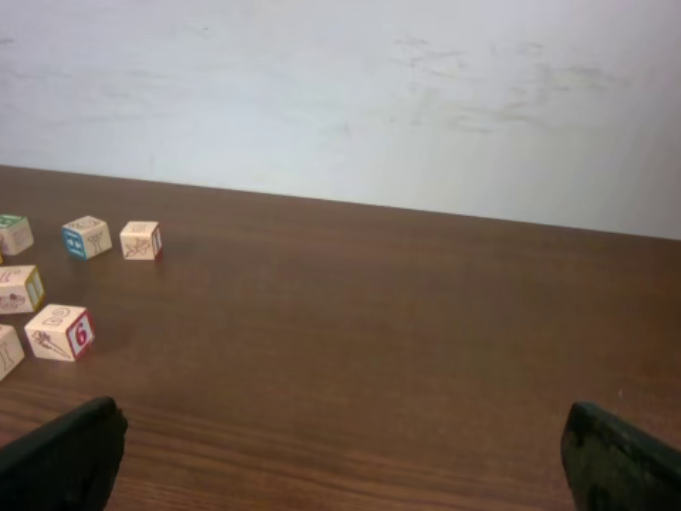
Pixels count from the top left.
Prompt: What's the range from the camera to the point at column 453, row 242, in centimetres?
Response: 54.4 centimetres

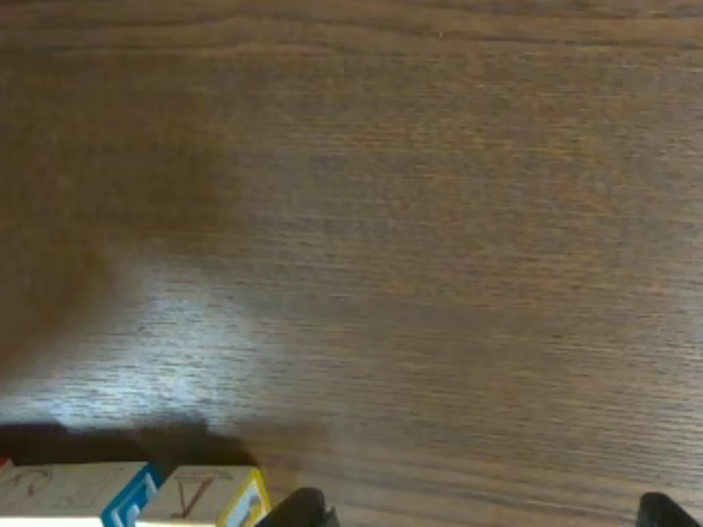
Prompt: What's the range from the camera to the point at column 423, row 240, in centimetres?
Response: 20.4 centimetres

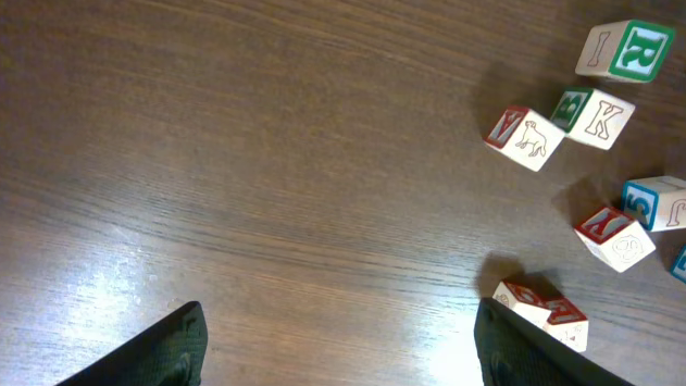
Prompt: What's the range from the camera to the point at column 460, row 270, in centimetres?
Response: 28.5 centimetres

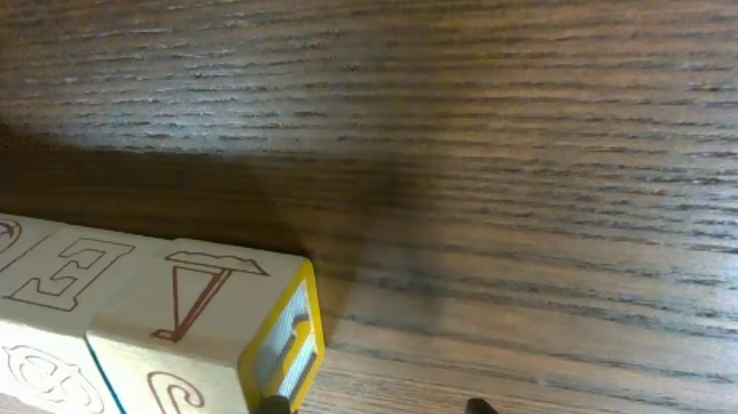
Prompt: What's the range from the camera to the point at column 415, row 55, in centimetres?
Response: 7.8 centimetres

